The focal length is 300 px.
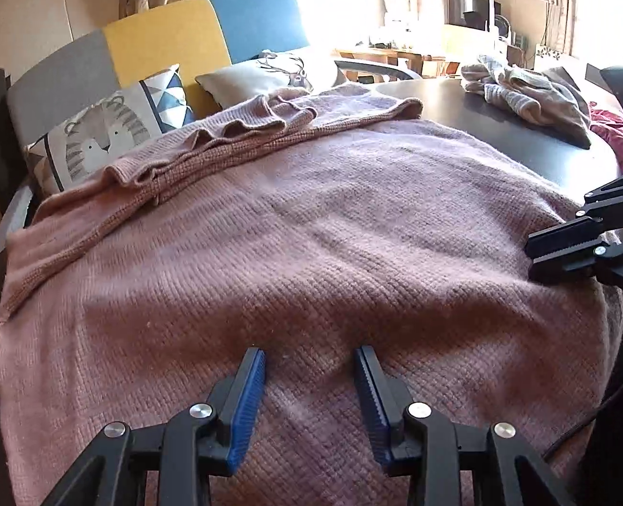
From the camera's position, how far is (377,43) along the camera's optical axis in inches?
45.52

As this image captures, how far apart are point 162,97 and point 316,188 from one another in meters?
0.726

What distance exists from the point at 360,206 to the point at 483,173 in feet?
0.409

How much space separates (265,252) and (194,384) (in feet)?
0.264

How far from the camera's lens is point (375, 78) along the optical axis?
1471mm

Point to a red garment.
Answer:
[616, 134]

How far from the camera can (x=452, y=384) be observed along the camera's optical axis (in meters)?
0.101

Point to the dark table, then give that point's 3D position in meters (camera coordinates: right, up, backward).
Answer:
(482, 110), at (0.322, 0.277, -0.442)

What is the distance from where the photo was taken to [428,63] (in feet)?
3.577

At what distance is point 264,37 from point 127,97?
549 millimetres

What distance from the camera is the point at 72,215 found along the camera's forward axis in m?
0.227

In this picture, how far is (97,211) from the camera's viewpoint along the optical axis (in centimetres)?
21.7

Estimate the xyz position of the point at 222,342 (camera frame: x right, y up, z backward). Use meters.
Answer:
(-0.039, -0.039, -0.121)

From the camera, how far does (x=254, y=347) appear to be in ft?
0.360

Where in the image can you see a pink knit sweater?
(314,230)

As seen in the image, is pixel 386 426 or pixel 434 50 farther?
pixel 434 50

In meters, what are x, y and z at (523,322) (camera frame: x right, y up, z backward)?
(0.101, -0.030, -0.109)

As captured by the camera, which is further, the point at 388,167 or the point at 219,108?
the point at 219,108

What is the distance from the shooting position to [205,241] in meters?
0.178

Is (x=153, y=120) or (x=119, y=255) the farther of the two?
(x=153, y=120)
